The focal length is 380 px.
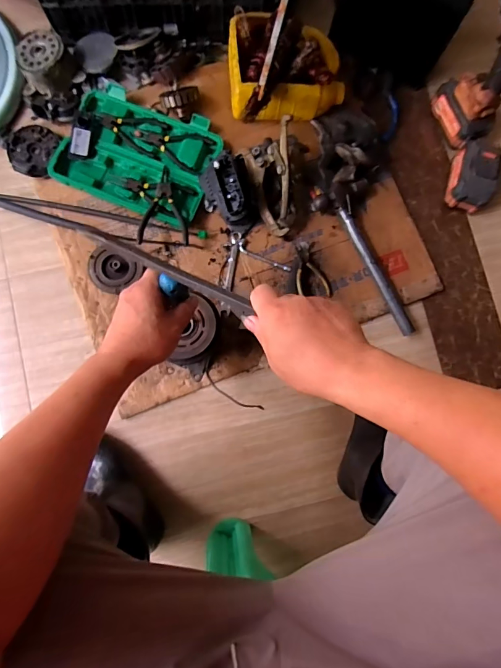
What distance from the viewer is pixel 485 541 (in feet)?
0.999

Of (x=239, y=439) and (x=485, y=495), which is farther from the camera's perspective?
(x=239, y=439)

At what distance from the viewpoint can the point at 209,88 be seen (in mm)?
841

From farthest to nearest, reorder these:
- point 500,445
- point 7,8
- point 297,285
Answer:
point 7,8
point 297,285
point 500,445

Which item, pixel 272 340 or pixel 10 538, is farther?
pixel 272 340

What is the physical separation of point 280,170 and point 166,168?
23.0cm

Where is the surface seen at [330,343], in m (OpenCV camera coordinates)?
(0.064, 0.008, 0.303)

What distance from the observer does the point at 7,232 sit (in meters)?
0.779

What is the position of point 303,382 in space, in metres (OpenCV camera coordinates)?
(0.043, 0.040, 0.309)

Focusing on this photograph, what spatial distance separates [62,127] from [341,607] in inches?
37.18

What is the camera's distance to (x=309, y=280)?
0.779 meters

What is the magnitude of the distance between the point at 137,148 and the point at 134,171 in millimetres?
52

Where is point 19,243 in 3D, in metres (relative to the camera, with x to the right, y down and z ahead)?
(-0.468, -0.183, 0.777)

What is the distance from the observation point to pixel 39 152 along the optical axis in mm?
789

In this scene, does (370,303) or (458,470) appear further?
(370,303)

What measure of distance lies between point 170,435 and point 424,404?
0.546 metres

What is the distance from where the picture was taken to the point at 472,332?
2.596 ft

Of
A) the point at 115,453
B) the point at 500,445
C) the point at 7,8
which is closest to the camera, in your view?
the point at 500,445

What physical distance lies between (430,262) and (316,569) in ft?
2.148

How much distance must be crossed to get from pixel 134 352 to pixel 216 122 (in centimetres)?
66.2

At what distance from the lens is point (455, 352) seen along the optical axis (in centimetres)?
78.1

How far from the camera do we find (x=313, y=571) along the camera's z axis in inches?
14.81

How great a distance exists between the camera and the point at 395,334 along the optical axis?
76.5cm
